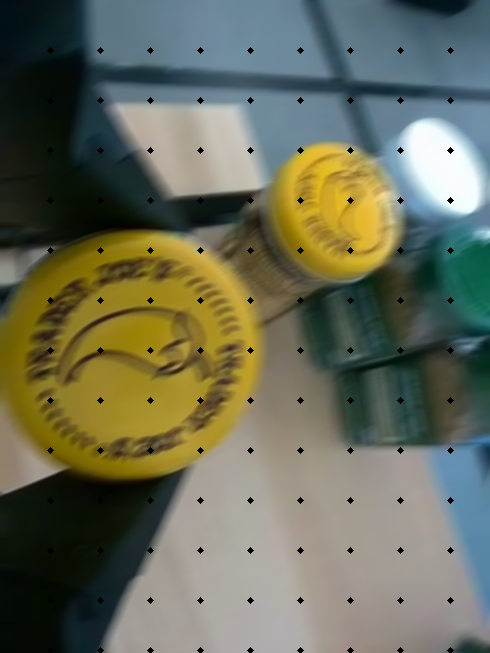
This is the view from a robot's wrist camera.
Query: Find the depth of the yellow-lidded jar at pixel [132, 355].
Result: 3.2in
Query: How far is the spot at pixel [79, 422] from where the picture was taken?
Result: 3.1in
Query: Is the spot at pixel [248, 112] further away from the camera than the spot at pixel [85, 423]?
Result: Yes
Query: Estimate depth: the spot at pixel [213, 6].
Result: 59.9in
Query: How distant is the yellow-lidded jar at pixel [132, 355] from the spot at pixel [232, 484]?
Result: 6.2in
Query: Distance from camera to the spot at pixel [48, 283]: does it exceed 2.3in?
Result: Yes
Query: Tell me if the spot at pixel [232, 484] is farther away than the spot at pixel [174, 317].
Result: Yes
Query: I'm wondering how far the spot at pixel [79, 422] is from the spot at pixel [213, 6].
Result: 73.7in
